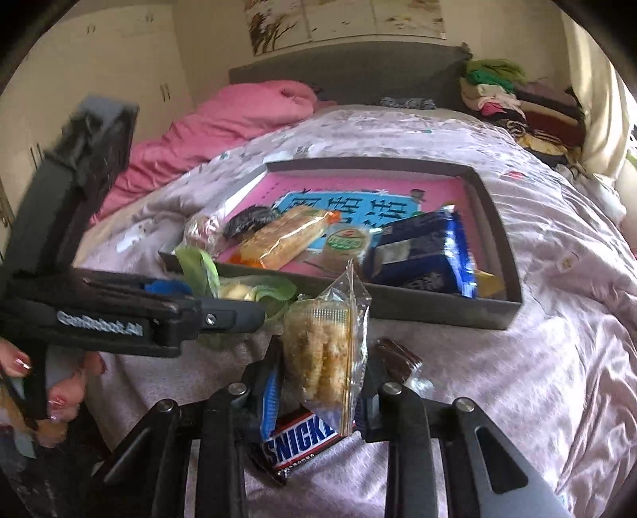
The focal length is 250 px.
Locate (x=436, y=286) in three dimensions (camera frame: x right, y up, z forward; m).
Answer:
(0.067, -0.005, 0.125)

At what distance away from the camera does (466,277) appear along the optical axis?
0.114 metres

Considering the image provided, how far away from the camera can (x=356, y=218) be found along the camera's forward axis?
0.762 feet

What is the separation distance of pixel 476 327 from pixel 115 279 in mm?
227

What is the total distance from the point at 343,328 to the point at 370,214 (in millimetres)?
175

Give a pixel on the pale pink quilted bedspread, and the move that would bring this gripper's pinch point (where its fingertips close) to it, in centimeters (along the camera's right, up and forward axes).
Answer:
(518, 359), offset (11.9, -1.1, -2.8)

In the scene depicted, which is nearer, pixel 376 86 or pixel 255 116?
pixel 255 116

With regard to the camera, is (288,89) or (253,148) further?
(288,89)

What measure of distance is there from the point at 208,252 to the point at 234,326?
0.115m

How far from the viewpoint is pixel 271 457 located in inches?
3.42

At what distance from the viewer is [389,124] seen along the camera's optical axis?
0.629m

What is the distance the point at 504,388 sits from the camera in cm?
9.4

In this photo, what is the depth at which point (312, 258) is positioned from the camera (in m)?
0.188

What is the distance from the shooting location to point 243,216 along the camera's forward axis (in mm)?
227

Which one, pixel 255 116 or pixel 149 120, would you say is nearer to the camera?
pixel 255 116

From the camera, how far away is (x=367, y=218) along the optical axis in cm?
23.2

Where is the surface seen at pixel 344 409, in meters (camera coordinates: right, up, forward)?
(0.010, -0.046, 0.077)

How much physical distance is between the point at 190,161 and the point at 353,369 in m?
0.771
